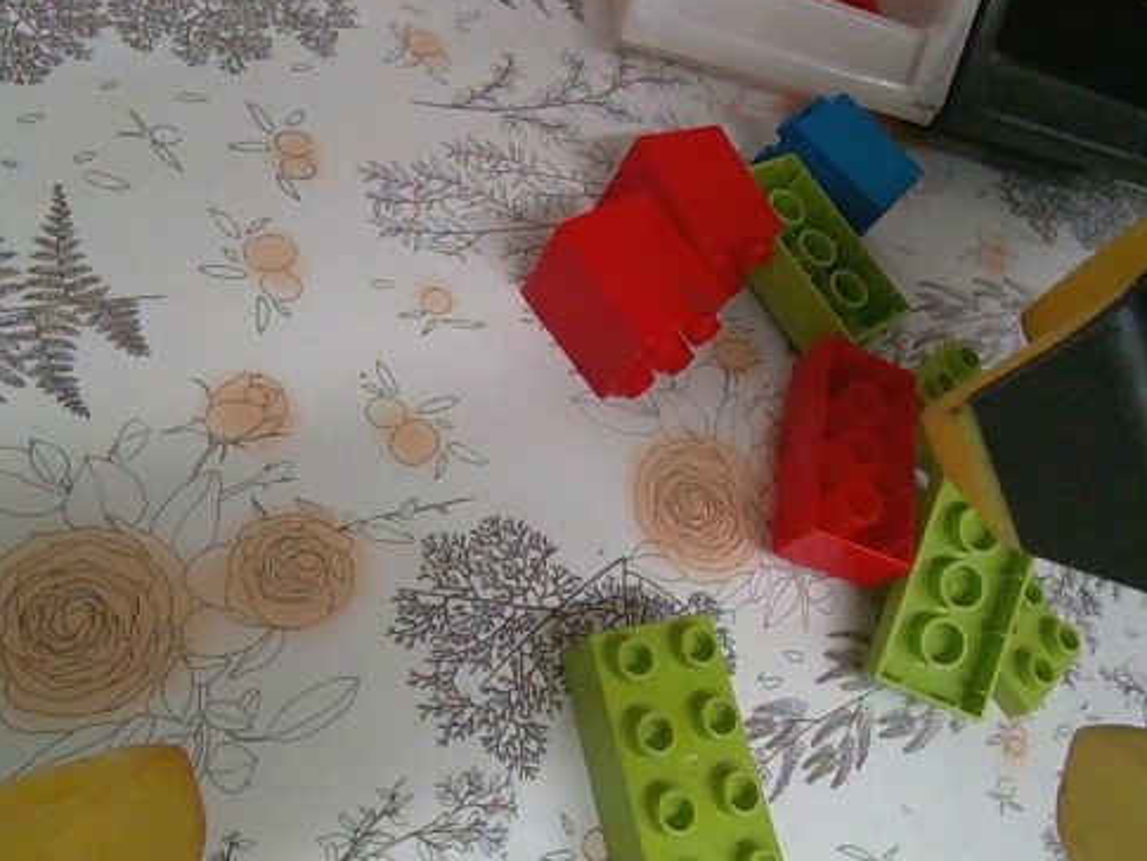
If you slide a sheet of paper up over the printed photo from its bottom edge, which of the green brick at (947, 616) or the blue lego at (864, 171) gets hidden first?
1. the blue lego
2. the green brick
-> 2. the green brick
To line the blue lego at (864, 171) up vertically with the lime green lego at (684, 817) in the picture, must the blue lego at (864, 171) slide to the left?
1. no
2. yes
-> 2. yes
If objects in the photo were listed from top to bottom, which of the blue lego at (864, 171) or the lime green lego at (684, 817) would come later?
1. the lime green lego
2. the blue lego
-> 1. the lime green lego
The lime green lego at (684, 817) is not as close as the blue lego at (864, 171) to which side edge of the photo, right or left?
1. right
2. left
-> 1. right
